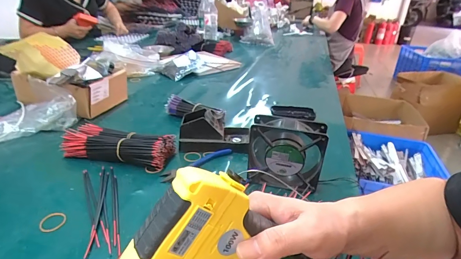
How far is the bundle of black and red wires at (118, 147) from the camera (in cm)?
56.7
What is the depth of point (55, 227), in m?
0.416
